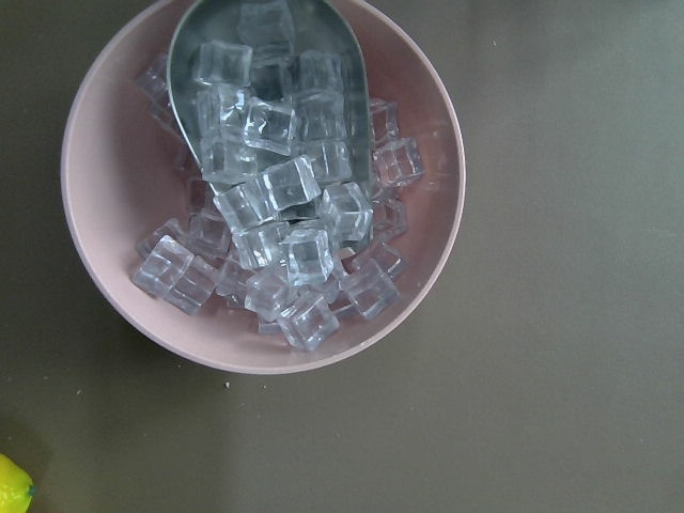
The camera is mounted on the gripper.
### Between pixel x=584, y=382 and pixel x=155, y=455, how far is it (centimetres)?
30.7 centimetres.

### What's the depth of pixel x=584, y=382 in this frame (centimetres)?
35.9 centimetres.

### Calculate the distance from pixel x=319, y=478 to pixel x=124, y=343. Answer in centimetres.
16.3 centimetres.

### how far away is pixel x=22, y=435 from the camera in this shot
Answer in centimetres.
32.9 centimetres.

### Depth estimate for pixel x=124, y=343, please. Answer in centimetres.
33.4 centimetres.

### Tell me how far into the scene pixel x=155, y=455 sits, measured from the camera. Answer in centimetres.
33.6 centimetres.

### What depth does the camera see pixel x=548, y=495 at (centimetres)?
35.7 centimetres.

